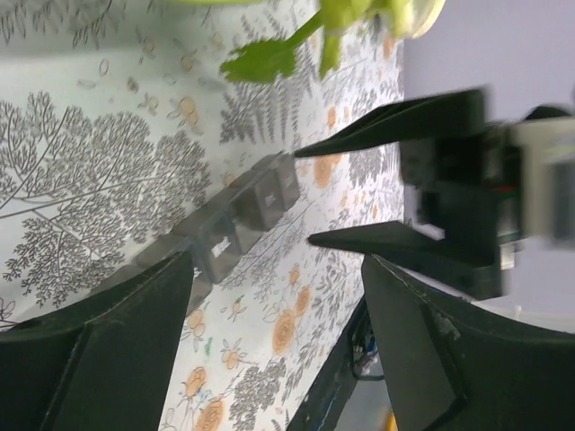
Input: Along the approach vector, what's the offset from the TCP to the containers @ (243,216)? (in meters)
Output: Something like 0.062 m.
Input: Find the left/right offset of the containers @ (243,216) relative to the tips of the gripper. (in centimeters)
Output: I'd say 2.2 cm to the left.
